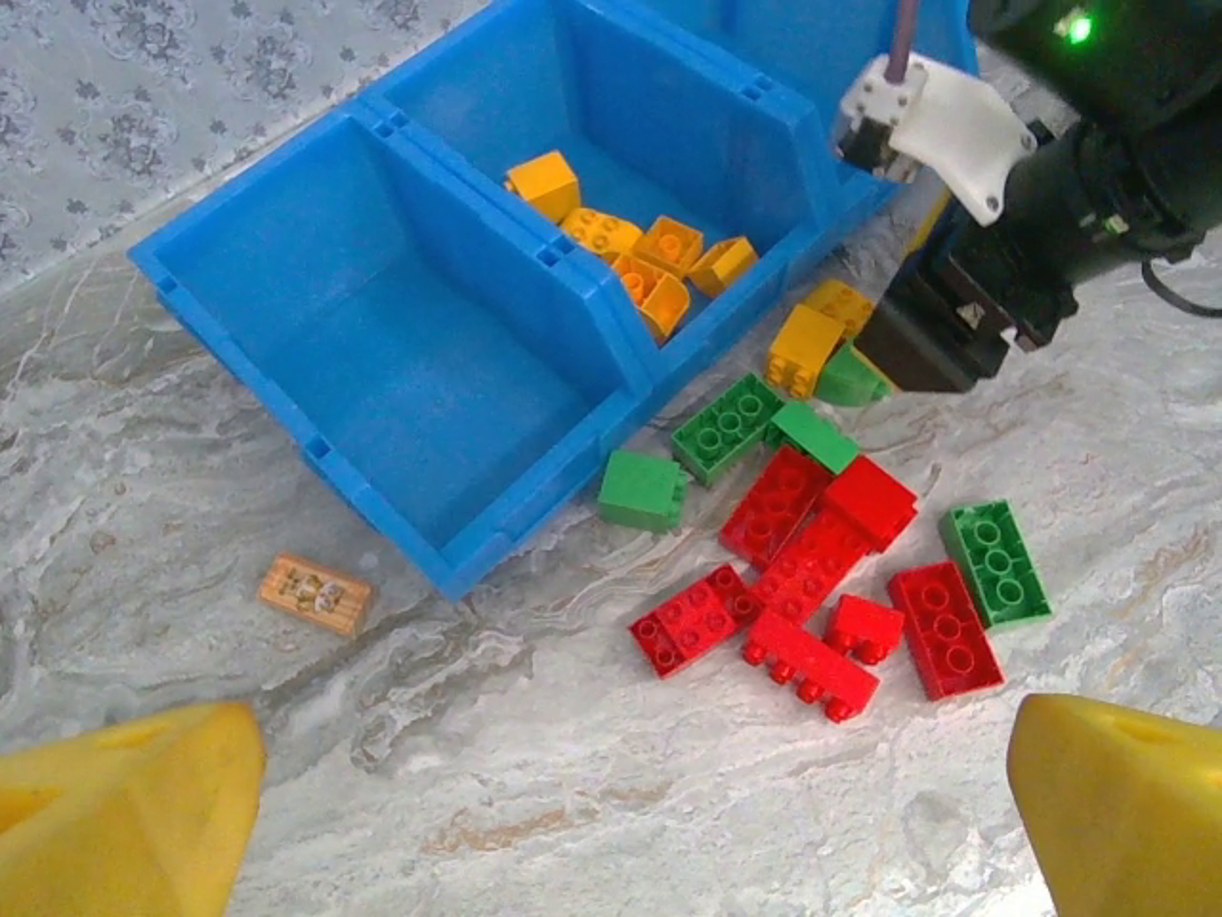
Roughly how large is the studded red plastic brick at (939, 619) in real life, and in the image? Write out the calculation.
True size ≈ 6.3 cm
Edges: (918, 567), (967, 690)
Size in pixels = √((967 − 918)² + (690 − 567)²) = 132 px
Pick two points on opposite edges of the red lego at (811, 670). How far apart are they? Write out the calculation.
True size ≈ 6.3 cm
Edges: (750, 629), (864, 706)
Size in pixels = √((864 − 750)² + (706 − 629)²) = 138 px
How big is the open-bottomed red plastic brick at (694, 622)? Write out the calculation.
True size ≈ 6.1 cm
Edges: (646, 653), (746, 589)
Size in pixels = √((746 − 646)² + (653 − 589)²) = 119 px
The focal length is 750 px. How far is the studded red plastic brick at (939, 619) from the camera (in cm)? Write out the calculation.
Depth = focal length × true size / size in pixels = 750 × 6.3 / 132 = 35.8 cm
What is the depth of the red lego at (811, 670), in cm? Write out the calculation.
Depth = focal length × true size / size in pixels = 750 × 6.3 / 138 = 34.2 cm
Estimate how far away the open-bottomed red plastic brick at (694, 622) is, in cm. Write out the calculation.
Depth = focal length × true size / size in pixels = 750 × 6.1 / 119 = 38.4 cm
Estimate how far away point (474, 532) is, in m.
0.37
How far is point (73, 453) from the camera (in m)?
0.47
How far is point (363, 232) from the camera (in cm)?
48.0
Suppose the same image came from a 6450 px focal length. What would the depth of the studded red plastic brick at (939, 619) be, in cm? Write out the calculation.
Depth = focal length × true size / size in pixels = 6450 × 6.3 / 132 = 307.8 cm
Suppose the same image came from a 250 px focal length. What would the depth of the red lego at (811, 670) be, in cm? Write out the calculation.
Depth = focal length × true size / size in pixels = 250 × 6.3 / 138 = 11.4 cm
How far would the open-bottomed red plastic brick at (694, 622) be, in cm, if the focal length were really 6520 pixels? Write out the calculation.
Depth = focal length × true size / size in pixels = 6520 × 6.1 / 119 = 334.2 cm
